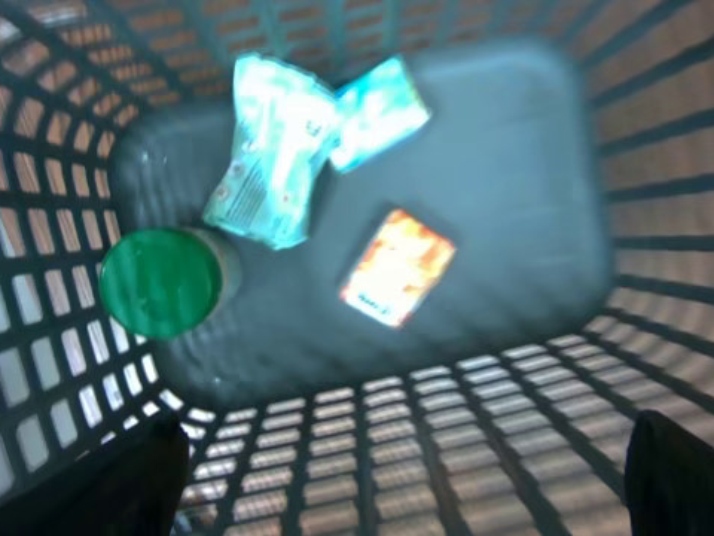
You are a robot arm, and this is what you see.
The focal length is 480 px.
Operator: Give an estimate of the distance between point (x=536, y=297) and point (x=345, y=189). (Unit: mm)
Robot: 172 mm.
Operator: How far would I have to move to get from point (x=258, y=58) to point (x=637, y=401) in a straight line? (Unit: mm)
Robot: 305 mm.
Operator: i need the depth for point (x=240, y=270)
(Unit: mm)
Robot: 365 mm.
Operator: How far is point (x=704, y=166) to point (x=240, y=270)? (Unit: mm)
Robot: 307 mm.
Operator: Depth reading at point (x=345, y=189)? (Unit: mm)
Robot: 371 mm.
